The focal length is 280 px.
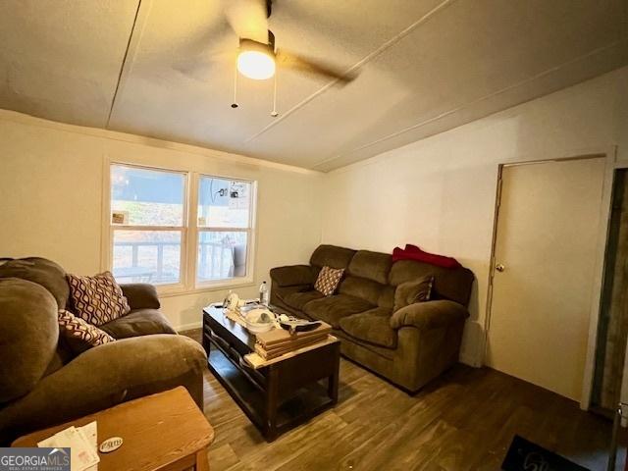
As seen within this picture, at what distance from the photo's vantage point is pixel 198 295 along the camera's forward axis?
11.3ft

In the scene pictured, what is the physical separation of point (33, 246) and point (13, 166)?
0.69m

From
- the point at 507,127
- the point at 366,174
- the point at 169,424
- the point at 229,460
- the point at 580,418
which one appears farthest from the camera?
the point at 366,174

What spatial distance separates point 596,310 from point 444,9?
2.36 meters

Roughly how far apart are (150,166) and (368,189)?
2.63 meters

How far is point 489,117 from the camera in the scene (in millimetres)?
2691

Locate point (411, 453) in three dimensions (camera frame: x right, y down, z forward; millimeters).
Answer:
(573, 1282, 1646)

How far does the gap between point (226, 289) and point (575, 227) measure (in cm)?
362

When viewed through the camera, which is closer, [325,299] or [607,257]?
[607,257]

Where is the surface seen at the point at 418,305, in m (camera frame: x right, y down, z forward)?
(0.85, 0.57, 2.28)

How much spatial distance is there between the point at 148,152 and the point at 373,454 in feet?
10.8

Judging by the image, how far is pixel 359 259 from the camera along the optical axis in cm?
352

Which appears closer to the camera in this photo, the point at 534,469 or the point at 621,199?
the point at 534,469

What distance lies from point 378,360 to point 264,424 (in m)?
1.09

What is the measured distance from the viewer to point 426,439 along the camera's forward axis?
1761mm

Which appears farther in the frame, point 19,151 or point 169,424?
point 19,151

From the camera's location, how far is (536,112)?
242 centimetres

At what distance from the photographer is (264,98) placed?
2307 mm

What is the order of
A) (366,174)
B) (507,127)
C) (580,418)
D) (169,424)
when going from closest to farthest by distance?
1. (169,424)
2. (580,418)
3. (507,127)
4. (366,174)

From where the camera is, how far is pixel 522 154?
249cm

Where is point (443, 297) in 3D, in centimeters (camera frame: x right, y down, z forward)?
(122, 59, 266)

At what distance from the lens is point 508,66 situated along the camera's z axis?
1957 mm

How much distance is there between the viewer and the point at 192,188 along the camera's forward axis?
3.28 meters
